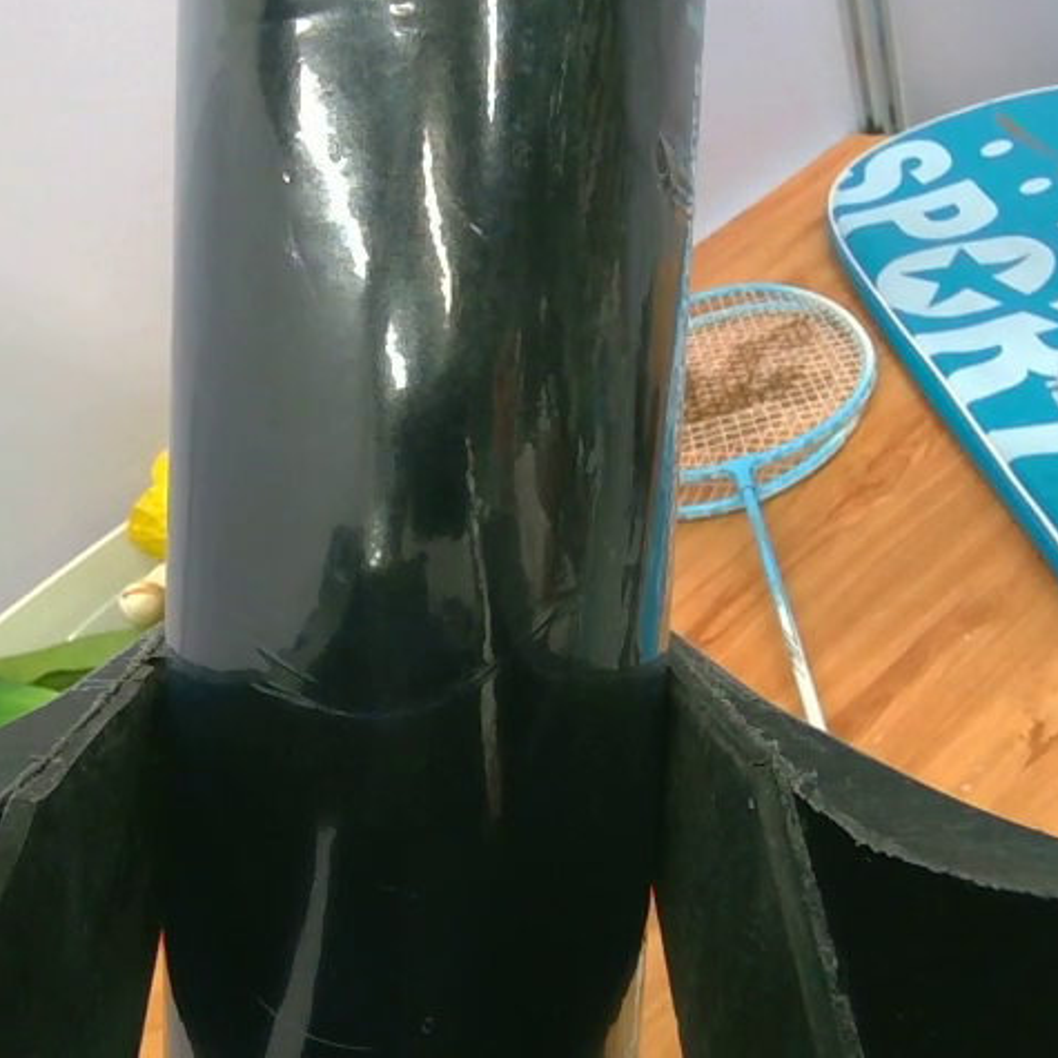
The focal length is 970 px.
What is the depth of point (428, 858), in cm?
10.1
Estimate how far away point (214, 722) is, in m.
0.109
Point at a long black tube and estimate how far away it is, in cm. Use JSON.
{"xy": [437, 134], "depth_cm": 9.3}
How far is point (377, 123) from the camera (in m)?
0.093
